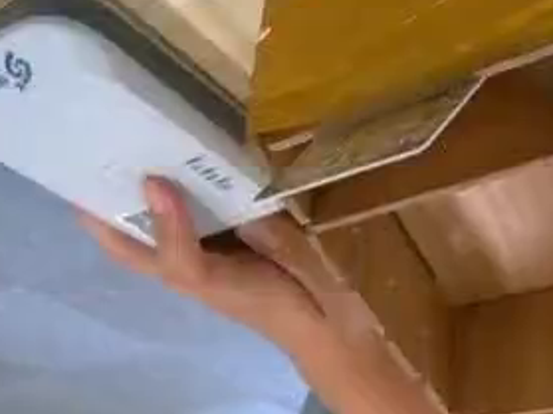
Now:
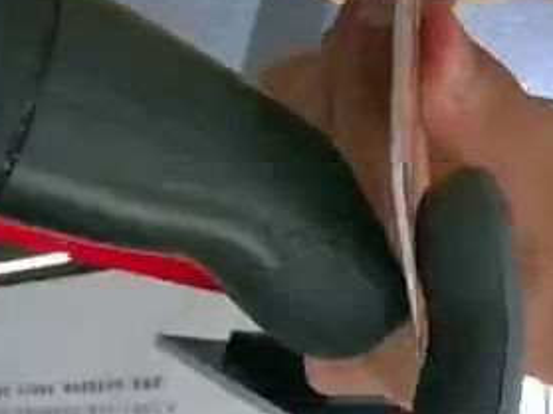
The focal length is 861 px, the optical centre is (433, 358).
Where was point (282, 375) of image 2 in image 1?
out of view
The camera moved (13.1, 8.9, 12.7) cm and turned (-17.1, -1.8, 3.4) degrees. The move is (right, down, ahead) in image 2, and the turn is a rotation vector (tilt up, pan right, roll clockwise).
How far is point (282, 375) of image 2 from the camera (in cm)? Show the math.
Same point in image 1: out of view, so can't triangulate
Depth by eye ~ 123.7 cm
